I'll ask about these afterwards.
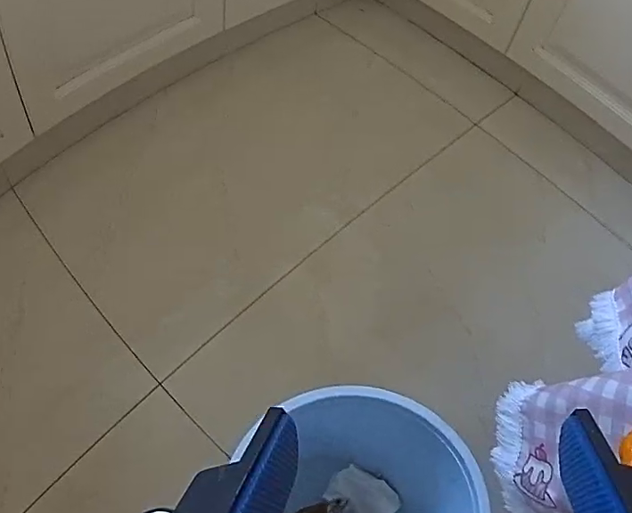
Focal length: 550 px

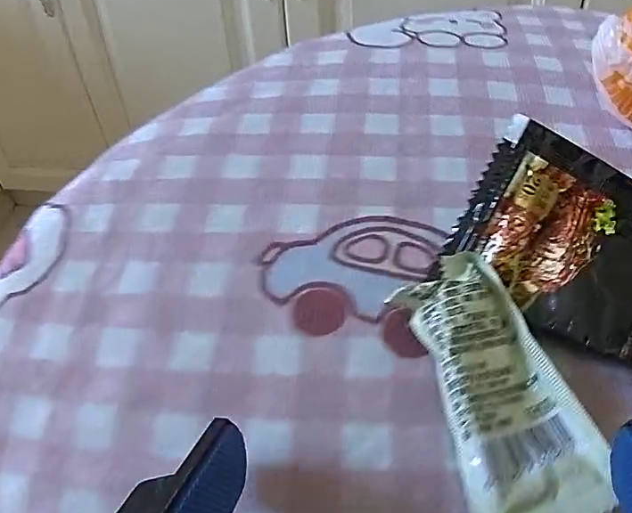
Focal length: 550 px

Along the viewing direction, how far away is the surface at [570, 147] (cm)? 14 centimetres
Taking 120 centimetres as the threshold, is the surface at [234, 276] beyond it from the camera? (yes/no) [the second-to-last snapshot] No
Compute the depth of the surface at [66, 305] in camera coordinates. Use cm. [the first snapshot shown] 80 centimetres
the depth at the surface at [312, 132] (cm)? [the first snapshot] 104 centimetres
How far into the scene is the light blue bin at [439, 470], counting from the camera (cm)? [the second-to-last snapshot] 53 centimetres
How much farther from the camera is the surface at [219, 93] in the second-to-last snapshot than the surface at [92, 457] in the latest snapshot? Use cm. 94 centimetres
